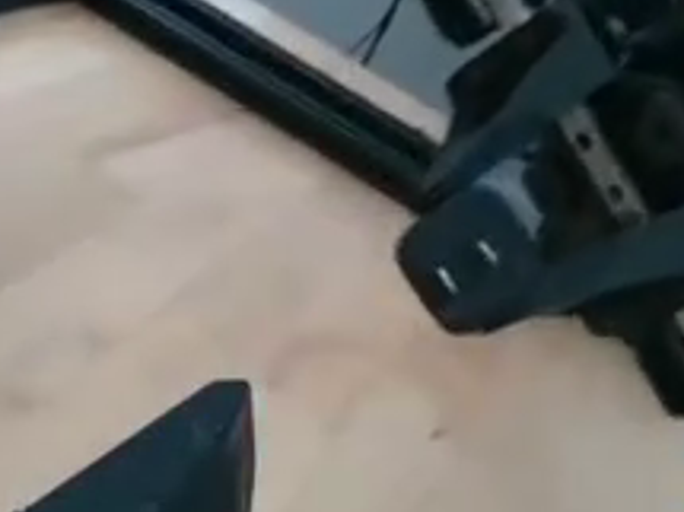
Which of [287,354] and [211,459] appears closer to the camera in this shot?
[211,459]

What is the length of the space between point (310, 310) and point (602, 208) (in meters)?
0.191

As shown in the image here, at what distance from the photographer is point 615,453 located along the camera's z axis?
1.665 ft

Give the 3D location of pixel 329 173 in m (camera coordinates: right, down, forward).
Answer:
(-0.007, -0.050, 0.619)

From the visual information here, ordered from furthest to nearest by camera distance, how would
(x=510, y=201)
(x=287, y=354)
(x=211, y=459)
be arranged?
1. (x=287, y=354)
2. (x=510, y=201)
3. (x=211, y=459)

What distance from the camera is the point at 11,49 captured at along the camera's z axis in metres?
0.571

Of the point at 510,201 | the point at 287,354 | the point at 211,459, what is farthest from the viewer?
the point at 287,354

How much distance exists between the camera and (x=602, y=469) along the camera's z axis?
49.1cm

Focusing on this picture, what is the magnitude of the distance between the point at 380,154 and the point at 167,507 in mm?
563

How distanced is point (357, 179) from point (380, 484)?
256 mm

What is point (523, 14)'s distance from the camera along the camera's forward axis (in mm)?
331

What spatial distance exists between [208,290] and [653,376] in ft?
0.664

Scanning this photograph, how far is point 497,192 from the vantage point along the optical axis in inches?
10.63

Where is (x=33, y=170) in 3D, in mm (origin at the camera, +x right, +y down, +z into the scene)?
(-143, -40, 484)

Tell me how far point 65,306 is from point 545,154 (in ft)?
0.658

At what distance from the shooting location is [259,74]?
65.3 cm

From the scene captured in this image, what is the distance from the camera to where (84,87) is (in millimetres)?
571

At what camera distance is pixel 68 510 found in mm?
77

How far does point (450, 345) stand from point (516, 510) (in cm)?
10.8

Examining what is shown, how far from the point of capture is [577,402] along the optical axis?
1.740ft

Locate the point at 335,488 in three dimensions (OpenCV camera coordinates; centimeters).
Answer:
(-0.2, 8.9, 40.0)

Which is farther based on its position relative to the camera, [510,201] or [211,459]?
[510,201]
